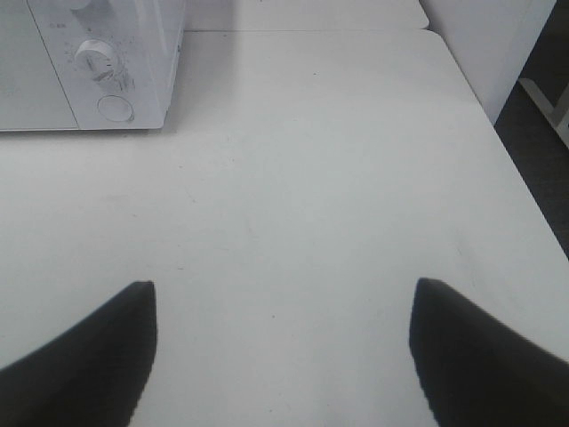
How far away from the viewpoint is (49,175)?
1.583 ft

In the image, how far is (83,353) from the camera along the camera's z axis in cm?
8.1

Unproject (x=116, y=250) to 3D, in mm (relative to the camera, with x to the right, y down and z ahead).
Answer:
(-158, 51, 420)

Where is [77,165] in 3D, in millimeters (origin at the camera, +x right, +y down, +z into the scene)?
(-227, -34, 493)

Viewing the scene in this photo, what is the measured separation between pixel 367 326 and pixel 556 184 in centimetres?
135.7

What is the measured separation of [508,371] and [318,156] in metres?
0.441

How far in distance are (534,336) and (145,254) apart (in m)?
0.347

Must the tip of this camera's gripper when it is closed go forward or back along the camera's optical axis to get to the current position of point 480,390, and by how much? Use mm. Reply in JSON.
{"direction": "back", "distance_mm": 34}

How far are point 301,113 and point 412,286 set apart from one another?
0.867ft

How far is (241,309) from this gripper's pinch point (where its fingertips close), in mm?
273

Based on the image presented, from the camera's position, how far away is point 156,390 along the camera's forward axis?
339 millimetres

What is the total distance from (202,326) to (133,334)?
28.4cm

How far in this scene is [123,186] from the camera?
0.474 m

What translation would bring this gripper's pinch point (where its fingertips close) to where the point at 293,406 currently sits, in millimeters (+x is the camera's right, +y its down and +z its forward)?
(7, 125, 212)

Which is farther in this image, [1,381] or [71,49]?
[71,49]

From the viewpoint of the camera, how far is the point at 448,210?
46.1 centimetres

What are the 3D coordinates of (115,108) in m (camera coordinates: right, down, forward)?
(-0.183, -0.096, 0.486)

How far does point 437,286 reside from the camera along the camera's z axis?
11.1cm

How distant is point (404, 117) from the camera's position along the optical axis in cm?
56.1

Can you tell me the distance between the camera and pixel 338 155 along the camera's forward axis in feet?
1.683

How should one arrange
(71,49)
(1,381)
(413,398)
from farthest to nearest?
(71,49) > (413,398) > (1,381)

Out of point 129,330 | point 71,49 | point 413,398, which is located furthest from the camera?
point 71,49

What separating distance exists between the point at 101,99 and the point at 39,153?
10.2cm

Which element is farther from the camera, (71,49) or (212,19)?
(212,19)

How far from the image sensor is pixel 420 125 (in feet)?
1.809

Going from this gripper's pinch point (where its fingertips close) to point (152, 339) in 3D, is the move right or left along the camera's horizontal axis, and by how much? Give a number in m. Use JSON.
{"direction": "left", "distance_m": 0.034}

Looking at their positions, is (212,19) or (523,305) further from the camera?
(212,19)
